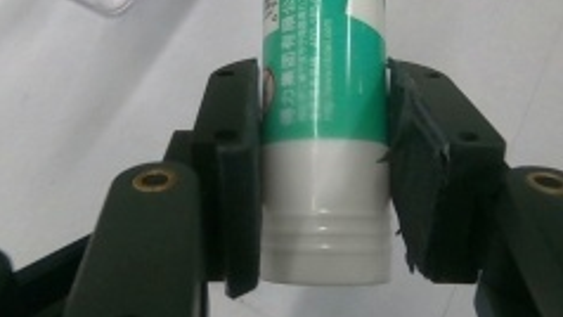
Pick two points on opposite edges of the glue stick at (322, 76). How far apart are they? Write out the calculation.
Actual size ≈ 2.1 cm
Edge pixels: (266, 76), (384, 76)
Size in pixels = 384 - 266 = 118 px
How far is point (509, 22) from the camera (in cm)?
21.4
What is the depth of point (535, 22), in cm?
21.4
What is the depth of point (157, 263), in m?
0.061
